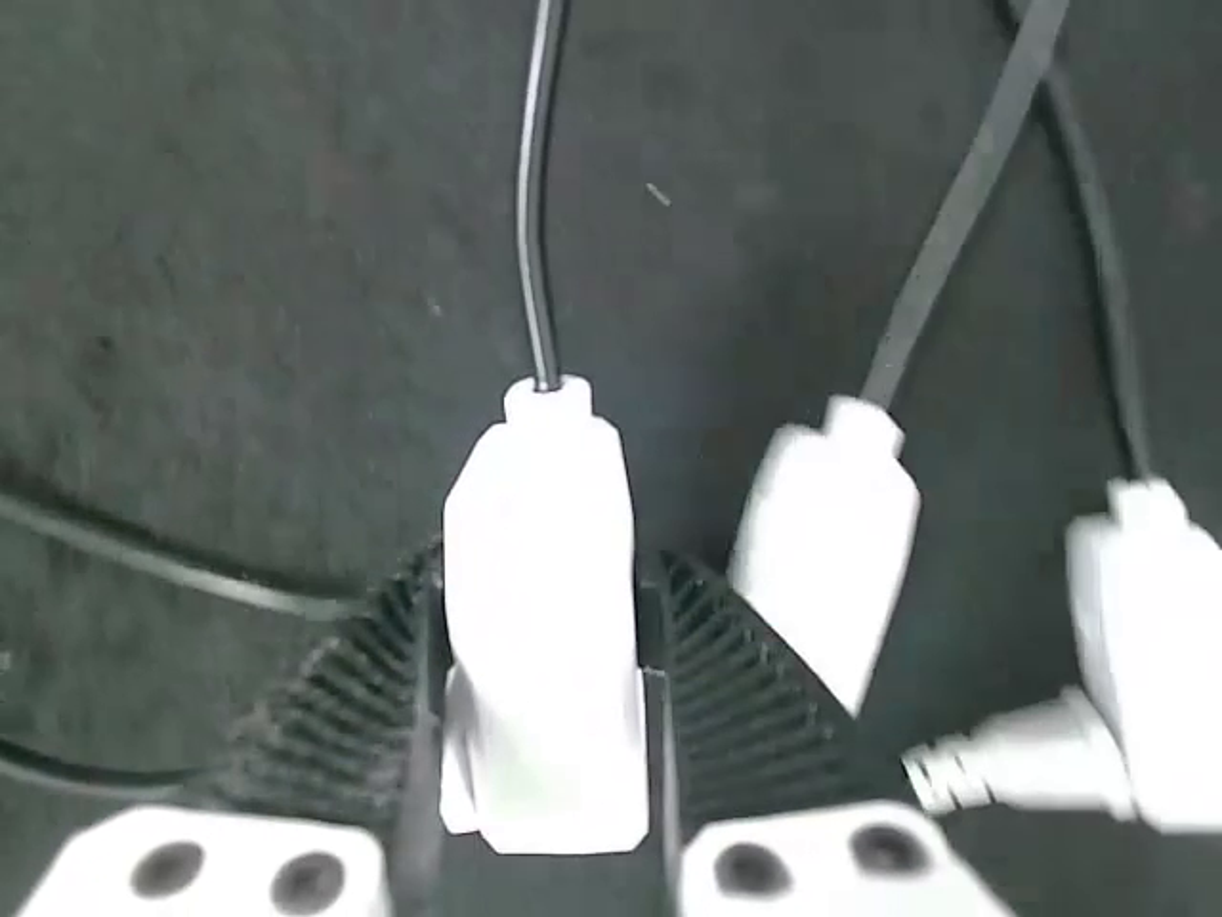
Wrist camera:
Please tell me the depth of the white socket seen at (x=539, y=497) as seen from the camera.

116 millimeters.

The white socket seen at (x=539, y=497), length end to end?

65 millimeters.

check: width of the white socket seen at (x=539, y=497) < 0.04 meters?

Yes.

